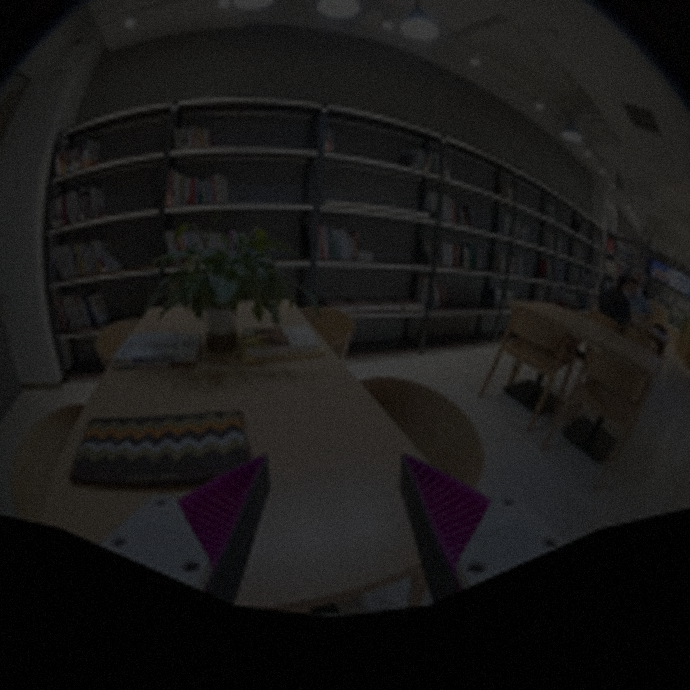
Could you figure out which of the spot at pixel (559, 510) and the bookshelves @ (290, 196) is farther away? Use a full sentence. From the camera's viewpoint, the farther of the spot at pixel (559, 510) and the bookshelves @ (290, 196) is the bookshelves @ (290, 196).
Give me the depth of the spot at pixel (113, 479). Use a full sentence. The range from the camera to the spot at pixel (113, 479) is 0.33 metres.
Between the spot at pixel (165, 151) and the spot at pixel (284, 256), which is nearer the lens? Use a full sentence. Comparing the spot at pixel (284, 256) and the spot at pixel (165, 151), the smaller distance from the camera belongs to the spot at pixel (165, 151).
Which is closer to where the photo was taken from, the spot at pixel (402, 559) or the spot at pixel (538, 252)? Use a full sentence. Looking at the spot at pixel (402, 559) and the spot at pixel (538, 252), the camera sits closer to the spot at pixel (402, 559).
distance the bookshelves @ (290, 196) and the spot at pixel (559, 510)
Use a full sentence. The distance from the bookshelves @ (290, 196) to the spot at pixel (559, 510) is 2.74 metres.
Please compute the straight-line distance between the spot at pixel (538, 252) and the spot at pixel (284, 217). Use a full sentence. The direct distance between the spot at pixel (538, 252) and the spot at pixel (284, 217) works out to 3.25 metres.
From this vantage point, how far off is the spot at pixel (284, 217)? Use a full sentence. In this image, the depth of the spot at pixel (284, 217) is roughly 2.18 metres.
